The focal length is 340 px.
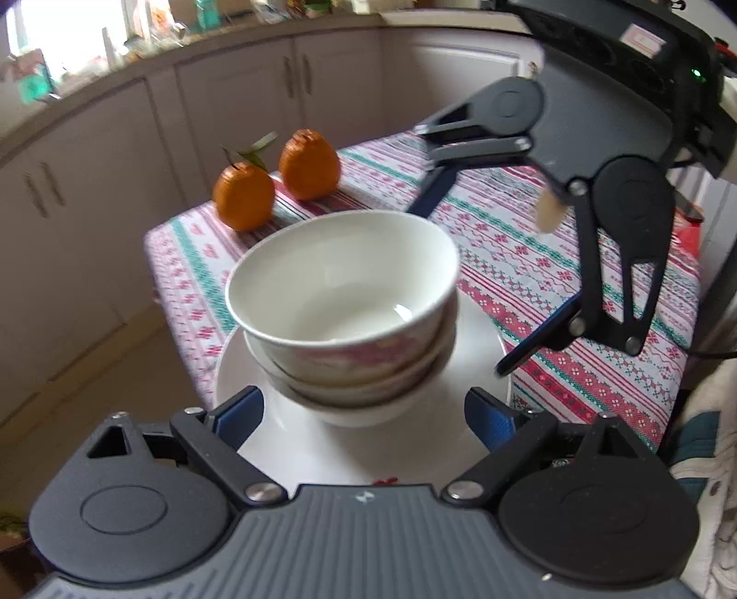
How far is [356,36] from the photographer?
0.93 metres

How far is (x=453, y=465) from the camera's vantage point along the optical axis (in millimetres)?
170

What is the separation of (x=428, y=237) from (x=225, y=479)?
0.15m

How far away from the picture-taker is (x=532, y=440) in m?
0.08

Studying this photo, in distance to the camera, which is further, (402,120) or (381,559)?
(402,120)

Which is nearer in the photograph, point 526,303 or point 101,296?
point 526,303

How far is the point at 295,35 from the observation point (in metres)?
0.81

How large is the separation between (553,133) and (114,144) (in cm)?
99.2

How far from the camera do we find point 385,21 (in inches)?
34.78

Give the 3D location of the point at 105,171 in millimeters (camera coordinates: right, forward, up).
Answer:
(-706, 677, 376)

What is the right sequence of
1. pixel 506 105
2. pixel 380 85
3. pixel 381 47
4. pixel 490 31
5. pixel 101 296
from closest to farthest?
pixel 506 105
pixel 490 31
pixel 101 296
pixel 381 47
pixel 380 85

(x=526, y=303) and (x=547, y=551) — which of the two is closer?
(x=547, y=551)

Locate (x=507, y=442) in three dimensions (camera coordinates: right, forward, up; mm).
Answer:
(39, 83, -36)

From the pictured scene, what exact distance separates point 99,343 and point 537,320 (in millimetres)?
1230

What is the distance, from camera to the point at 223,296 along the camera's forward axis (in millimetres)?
323

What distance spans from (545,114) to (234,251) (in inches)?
13.56

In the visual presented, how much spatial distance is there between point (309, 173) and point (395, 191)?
0.12 metres

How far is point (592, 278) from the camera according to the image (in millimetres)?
124

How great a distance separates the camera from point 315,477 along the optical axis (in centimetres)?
17.1

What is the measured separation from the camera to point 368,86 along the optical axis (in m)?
1.10

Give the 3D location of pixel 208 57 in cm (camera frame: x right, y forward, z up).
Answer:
(-43.7, 69.2, 70.5)

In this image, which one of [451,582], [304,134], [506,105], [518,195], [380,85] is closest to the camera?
[451,582]

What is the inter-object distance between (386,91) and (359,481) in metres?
1.38
